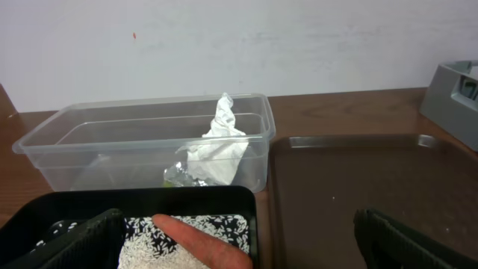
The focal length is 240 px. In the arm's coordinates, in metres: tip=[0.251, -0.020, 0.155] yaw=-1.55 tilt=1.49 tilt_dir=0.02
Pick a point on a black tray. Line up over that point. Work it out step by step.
Black tray: at (65, 208)
Spot straight below the gripper: below the picture
Error right in the picture ≈ -0.223 m
Error up in the picture ≈ 0.146 m
Picture right, in the arm's axes = (cos(yaw), sin(yaw)) = (cos(-1.55), sin(-1.55)) = (0.021, -1.000)
Picture up, in the arm's axes = (-sin(yaw), cos(yaw)) = (1.000, 0.021)
Move = error right · picture right + error up · picture up = -0.223 · (0.021, -1.000) + 0.146 · (1.000, 0.021) = (0.141, 0.226) m
Goal = tip + move = (0.251, -0.020) + (0.141, 0.226) = (0.392, 0.206) m
Length of the move = √(0.141² + 0.226²) = 0.266 m
Lined up before the move (within 0.02 m)? 0.266 ≥ 0.02, so no
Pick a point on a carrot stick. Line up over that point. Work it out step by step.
Carrot stick: at (218, 254)
Spot straight below the gripper: below the picture
Error right in the picture ≈ -0.024 m
Error up in the picture ≈ 0.076 m
Picture right, in the arm's axes = (cos(yaw), sin(yaw)) = (cos(-1.55), sin(-1.55)) = (0.021, -1.000)
Picture up, in the arm's axes = (-sin(yaw), cos(yaw)) = (1.000, 0.021)
Move = error right · picture right + error up · picture up = -0.024 · (0.021, -1.000) + 0.076 · (1.000, 0.021) = (0.075, 0.026) m
Goal = tip + move = (0.251, -0.020) + (0.075, 0.026) = (0.326, 0.006) m
Length of the move = √(0.075² + 0.026²) = 0.079 m
Lined up before the move (within 0.02 m)? 0.079 ≥ 0.02, so no
